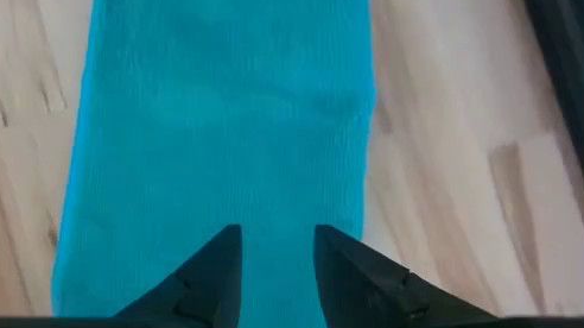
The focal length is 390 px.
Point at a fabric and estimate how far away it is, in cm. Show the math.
Position in the image: (228, 94)
Endpoints: (77, 130), (363, 173)
Span in the image = √((363 - 77)² + (173 - 130)²) = 289 px
True span ≈ 16.2 cm
Distance = focal length · true span / span in the image = 390 · 16.2 / 289 = 21.9 cm
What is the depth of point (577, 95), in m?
0.210
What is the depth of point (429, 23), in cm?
22.2
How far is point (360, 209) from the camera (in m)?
0.215
